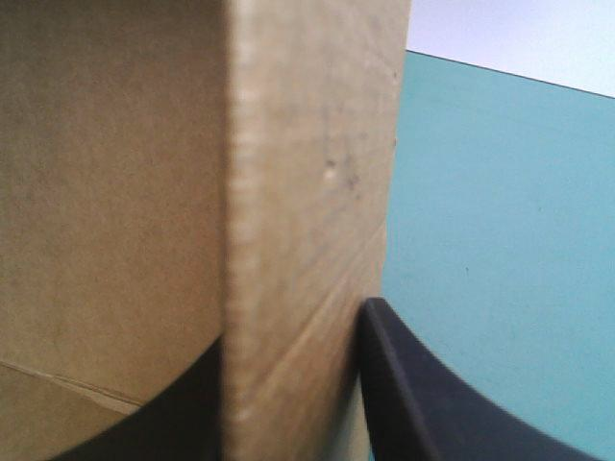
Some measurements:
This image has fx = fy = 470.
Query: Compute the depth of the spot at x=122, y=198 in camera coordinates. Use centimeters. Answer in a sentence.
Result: The spot at x=122, y=198 sits 18.1 cm from the camera.
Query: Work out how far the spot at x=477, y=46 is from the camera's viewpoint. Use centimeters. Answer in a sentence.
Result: The spot at x=477, y=46 appears at a camera distance of 49.5 cm.
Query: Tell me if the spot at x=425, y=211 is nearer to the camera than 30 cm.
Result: No.
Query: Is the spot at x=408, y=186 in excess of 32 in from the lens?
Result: No.
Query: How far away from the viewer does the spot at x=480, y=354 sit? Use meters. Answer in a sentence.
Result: From the viewpoint of this photo, the spot at x=480, y=354 is 0.384 m away.
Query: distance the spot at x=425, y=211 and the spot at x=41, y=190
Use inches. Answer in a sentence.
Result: The straight-line distance between the spot at x=425, y=211 and the spot at x=41, y=190 is 12.7 in.
